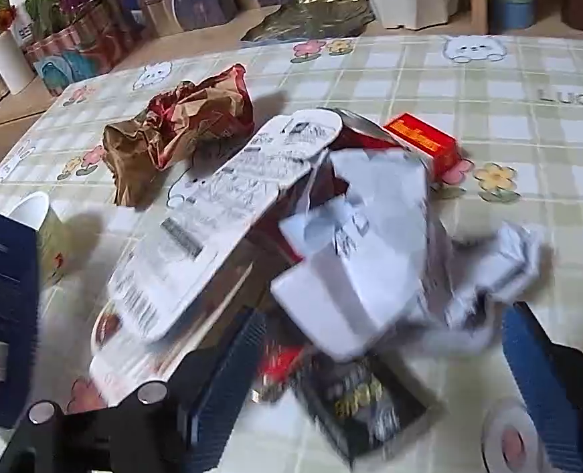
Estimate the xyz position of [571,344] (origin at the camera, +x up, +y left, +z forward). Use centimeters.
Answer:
(-6.3, -14.9, 18.2)

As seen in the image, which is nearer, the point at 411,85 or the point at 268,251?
the point at 268,251

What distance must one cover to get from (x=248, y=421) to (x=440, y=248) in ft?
0.47

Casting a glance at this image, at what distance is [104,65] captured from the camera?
0.78 metres

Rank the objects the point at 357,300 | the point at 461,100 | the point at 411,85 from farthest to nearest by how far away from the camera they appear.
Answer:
the point at 411,85
the point at 461,100
the point at 357,300

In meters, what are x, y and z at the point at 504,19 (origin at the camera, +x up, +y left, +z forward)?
(0.295, -0.274, 0.444)

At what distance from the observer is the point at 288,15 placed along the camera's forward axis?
0.66m

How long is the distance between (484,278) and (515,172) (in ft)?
0.40

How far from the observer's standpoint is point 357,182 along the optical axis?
16.4 cm

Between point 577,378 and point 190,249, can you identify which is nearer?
point 577,378

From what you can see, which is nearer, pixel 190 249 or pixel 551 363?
pixel 551 363

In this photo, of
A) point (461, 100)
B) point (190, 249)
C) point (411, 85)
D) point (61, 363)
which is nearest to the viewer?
point (190, 249)

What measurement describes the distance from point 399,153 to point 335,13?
56.4 cm

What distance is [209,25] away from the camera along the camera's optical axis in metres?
0.76

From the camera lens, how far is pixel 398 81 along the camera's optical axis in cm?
38.4

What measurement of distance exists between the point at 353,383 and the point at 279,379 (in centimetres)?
4.6

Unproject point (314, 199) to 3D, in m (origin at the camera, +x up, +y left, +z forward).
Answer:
(0.019, -0.011, 0.209)

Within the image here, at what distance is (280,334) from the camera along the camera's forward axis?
0.754 ft

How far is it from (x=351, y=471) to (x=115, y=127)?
13.31 inches

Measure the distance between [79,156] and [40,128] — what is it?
23.6cm

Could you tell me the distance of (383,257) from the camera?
168mm

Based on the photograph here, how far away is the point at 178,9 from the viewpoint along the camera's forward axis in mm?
746

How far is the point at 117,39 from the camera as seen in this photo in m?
0.79
